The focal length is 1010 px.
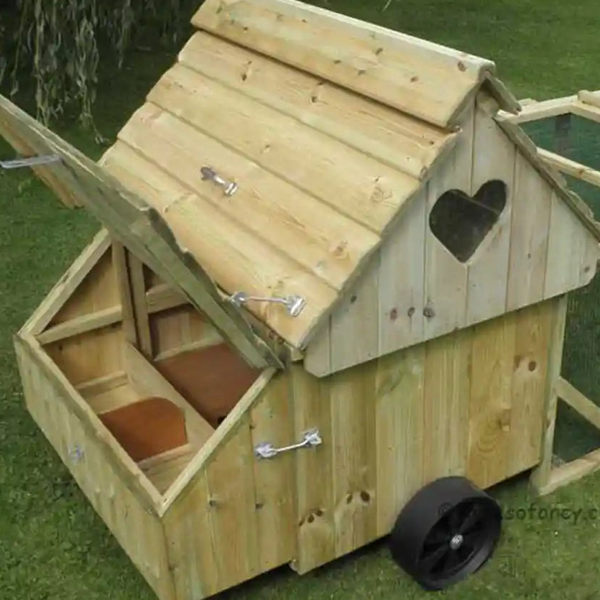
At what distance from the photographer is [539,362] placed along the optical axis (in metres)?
2.46

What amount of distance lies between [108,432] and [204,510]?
0.37 metres

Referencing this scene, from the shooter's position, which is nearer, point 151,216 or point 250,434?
point 151,216

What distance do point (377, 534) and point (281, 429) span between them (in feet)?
1.49

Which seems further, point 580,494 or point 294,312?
point 580,494

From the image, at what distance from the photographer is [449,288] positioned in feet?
6.87

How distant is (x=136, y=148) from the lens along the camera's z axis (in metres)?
2.56

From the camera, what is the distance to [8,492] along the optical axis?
2703mm

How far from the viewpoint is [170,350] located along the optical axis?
286 centimetres

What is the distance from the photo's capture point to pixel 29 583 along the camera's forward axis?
2.40 meters

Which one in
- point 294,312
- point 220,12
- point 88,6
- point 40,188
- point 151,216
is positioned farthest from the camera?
point 40,188

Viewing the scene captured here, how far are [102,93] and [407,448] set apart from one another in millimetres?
4193

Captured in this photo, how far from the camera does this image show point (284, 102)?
2249 mm

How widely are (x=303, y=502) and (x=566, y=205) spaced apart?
0.86 metres

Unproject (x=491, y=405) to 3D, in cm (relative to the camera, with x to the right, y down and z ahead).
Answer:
(46, 25, 241)

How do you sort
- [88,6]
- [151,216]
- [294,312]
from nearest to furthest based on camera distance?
[151,216]
[294,312]
[88,6]

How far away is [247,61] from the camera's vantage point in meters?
2.43

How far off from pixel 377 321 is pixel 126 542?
31.2 inches

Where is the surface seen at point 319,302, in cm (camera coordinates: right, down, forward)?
(4, 1, 191)

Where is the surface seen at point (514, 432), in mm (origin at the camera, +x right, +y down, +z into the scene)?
(532, 329, 2504)

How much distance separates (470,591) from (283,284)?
35.9 inches

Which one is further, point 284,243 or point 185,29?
point 185,29

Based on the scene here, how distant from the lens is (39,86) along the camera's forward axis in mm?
3743
